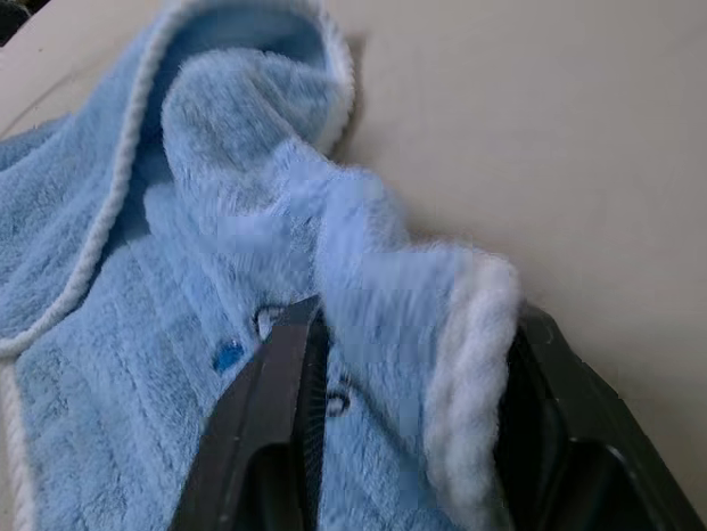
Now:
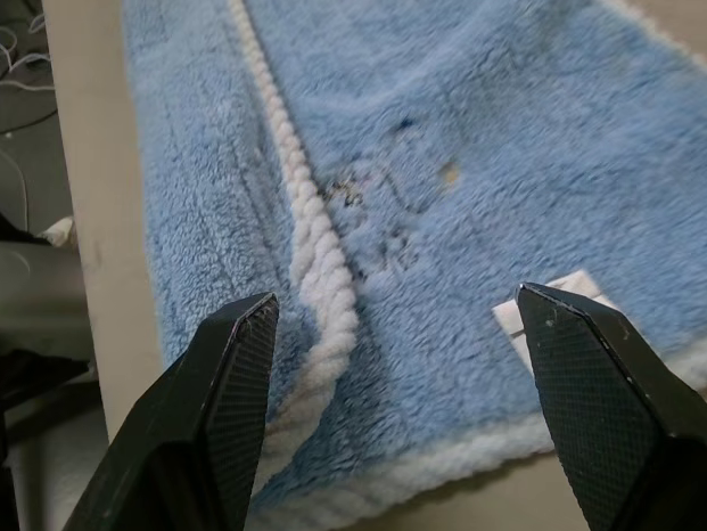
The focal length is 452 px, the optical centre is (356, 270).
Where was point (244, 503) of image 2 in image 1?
on the gripper
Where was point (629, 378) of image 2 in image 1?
on the gripper
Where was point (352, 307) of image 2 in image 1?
moved
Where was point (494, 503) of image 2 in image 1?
out of view
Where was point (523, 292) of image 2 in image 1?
on the gripper
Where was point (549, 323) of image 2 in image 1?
on the gripper
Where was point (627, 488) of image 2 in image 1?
on the gripper
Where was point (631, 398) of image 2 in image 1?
on the gripper
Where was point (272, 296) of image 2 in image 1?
on the gripper
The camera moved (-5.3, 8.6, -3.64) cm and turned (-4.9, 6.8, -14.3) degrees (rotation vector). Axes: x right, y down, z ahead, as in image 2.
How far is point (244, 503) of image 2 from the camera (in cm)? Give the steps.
Same point in image 1: it moves with the camera, so can't triangulate
Depth by eye ≈ 7.5 cm
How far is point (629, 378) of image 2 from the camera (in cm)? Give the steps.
Same point in image 1: it moves with the camera, so can't triangulate
Depth by eye ≈ 6.4 cm
